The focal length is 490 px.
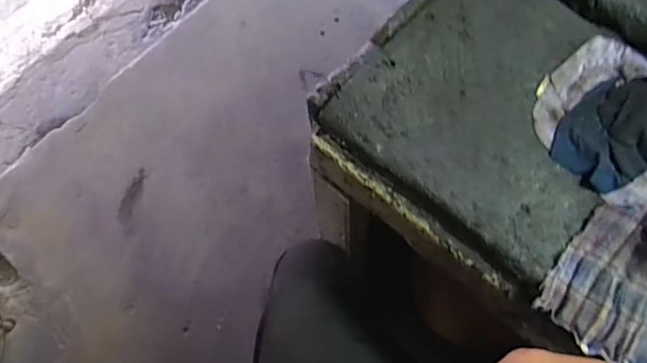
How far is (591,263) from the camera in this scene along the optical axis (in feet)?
1.306

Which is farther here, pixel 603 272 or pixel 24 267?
pixel 24 267

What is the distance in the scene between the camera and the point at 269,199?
1393 mm

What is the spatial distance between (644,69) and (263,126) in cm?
111.5

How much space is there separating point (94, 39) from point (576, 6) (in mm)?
1923

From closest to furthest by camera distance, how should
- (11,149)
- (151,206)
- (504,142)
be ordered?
(504,142), (151,206), (11,149)

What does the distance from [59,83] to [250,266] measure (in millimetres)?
1157

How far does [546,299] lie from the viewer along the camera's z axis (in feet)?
1.287

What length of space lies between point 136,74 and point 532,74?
1341 mm

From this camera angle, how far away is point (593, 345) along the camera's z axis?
0.382 meters

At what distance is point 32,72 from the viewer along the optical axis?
1910 mm

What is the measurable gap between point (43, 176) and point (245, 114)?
582mm

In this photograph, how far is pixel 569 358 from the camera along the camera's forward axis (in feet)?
1.013

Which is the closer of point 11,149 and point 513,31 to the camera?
point 513,31

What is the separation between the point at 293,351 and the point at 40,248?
1.042 metres

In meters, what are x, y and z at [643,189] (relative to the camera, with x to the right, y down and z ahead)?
(0.283, 0.006, 0.421)

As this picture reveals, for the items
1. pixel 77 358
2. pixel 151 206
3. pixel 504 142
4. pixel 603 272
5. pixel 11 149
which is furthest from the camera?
pixel 11 149

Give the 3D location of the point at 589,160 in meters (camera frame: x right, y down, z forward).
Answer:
(0.241, -0.020, 0.431)

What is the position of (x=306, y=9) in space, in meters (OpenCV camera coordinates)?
(-0.057, -0.593, 1.637)

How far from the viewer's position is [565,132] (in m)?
0.449

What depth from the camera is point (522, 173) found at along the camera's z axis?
0.443 m

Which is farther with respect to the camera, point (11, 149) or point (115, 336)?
point (11, 149)

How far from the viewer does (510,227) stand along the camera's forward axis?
0.424 meters
